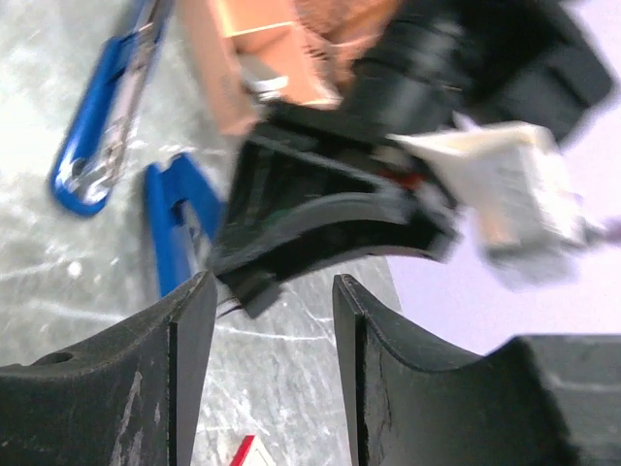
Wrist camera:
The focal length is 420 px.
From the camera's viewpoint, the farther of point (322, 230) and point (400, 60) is point (322, 230).
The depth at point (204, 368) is 131 mm.
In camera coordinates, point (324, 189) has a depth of 195 mm.
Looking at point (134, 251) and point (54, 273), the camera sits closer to point (54, 273).
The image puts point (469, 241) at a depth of 694 mm.
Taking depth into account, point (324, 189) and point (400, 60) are 72 mm apart.
